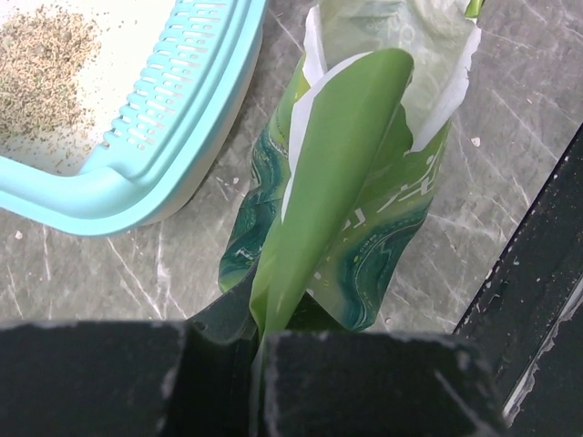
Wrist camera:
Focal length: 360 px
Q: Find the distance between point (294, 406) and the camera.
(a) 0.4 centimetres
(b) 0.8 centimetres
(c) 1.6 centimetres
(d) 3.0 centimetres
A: d
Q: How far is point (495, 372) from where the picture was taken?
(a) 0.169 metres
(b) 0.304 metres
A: b
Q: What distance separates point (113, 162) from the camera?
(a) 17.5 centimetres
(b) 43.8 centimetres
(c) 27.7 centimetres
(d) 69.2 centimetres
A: c
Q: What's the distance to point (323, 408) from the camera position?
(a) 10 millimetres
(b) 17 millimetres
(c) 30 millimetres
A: c
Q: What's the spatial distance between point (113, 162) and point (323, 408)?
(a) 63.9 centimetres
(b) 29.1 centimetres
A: b
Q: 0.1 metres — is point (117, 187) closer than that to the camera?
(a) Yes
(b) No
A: b
